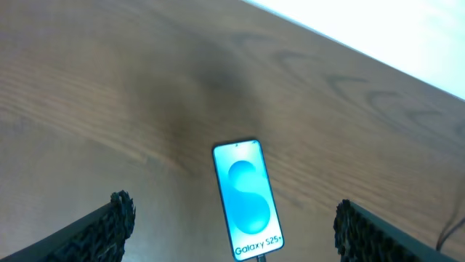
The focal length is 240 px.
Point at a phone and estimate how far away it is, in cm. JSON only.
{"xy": [248, 200], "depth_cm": 32.9}
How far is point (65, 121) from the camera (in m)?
0.303
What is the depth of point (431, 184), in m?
0.447
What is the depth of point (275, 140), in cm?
38.1
